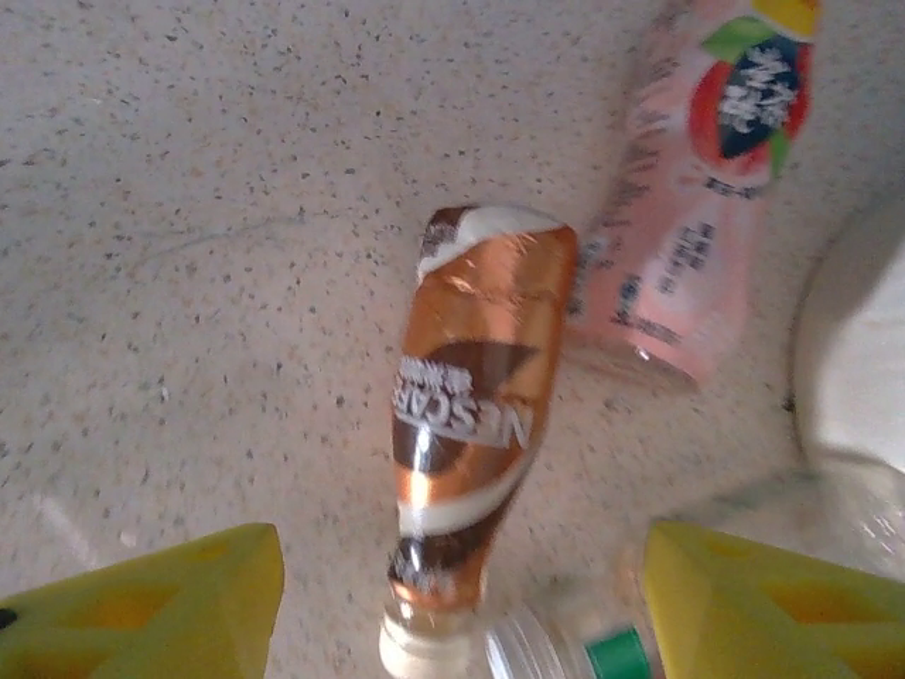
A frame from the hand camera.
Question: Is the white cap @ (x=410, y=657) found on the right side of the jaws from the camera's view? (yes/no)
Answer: No.

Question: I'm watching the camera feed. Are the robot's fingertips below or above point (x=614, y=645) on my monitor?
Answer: Above.

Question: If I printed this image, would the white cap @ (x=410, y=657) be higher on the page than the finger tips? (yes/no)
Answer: No.

